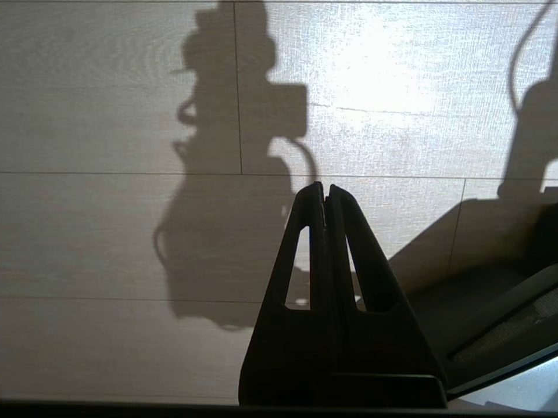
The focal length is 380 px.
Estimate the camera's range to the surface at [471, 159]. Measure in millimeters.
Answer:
~469 millimeters.
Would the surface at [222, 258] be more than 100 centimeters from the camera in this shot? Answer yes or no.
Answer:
No.
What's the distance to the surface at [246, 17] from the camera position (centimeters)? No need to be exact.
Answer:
~43 centimeters.
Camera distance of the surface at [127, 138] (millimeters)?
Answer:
~486 millimeters.
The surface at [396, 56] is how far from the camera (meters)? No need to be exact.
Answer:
~0.43 meters.
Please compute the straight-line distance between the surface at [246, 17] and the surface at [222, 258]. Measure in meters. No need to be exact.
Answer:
~0.31 meters.
